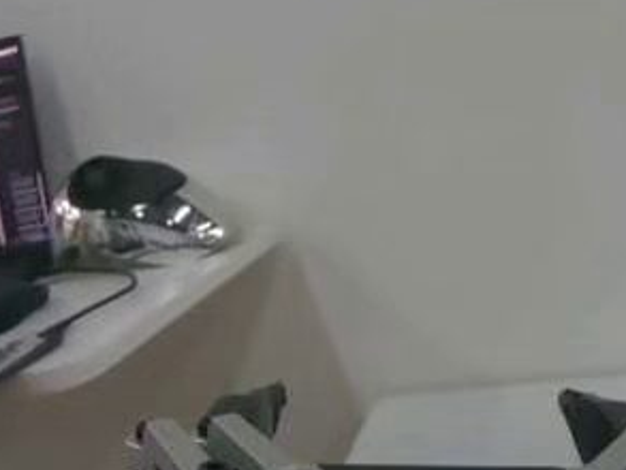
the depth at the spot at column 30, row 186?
79.5 centimeters

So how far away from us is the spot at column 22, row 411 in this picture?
93.9 centimeters

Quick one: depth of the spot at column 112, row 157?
74.2 centimeters

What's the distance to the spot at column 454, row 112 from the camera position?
68.5 centimeters

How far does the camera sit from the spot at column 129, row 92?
79.0 centimeters

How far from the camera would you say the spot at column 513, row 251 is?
70.0 centimeters

